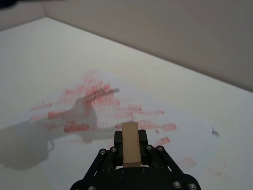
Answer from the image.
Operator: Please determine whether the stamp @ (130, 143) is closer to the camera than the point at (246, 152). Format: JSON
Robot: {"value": true}
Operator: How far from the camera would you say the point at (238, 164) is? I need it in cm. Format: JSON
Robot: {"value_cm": 20.3}
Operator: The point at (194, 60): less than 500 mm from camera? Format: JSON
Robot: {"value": true}
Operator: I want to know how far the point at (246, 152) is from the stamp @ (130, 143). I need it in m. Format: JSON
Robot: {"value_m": 0.178}
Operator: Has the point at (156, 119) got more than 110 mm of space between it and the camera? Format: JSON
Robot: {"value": true}
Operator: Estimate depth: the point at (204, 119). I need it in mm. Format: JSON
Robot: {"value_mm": 252}
